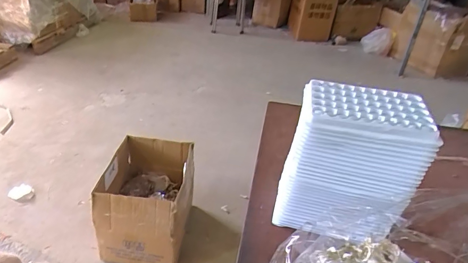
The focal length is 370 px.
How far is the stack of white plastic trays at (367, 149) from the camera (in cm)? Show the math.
Opposite edges: (374, 87), (346, 238)
Real size ≈ 18.1 cm
Size in the image = sqrt((374 - 346)^2 + (238 - 87)^2) = 154 px
Distance from the camera = focal length * real size / size in the image = 370 * 18.1 / 154 = 43.5 cm
